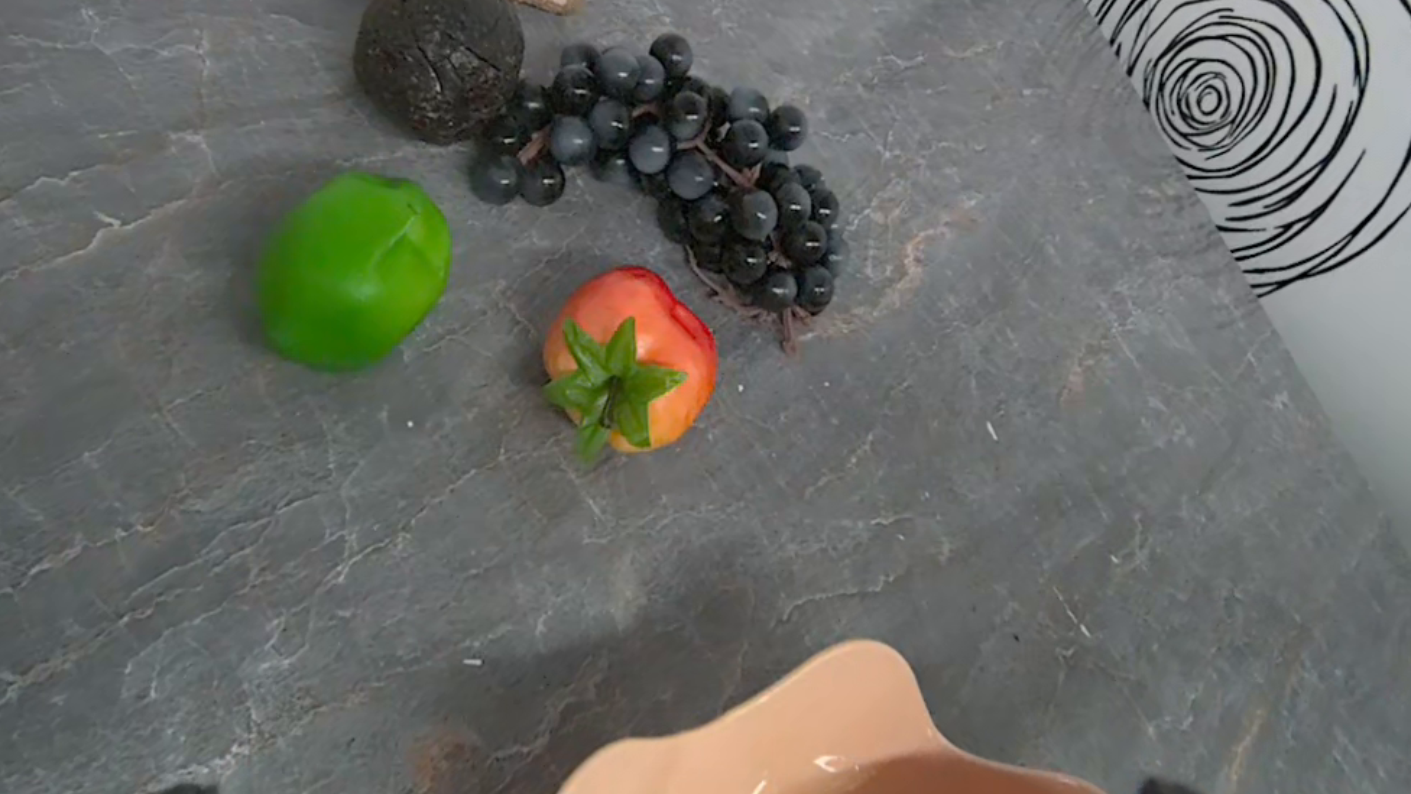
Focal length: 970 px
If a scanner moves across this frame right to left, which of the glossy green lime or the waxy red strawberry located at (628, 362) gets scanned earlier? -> the waxy red strawberry
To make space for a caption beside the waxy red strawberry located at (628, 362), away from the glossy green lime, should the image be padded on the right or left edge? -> right
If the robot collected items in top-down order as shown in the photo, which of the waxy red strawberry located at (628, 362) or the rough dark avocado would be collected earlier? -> the rough dark avocado
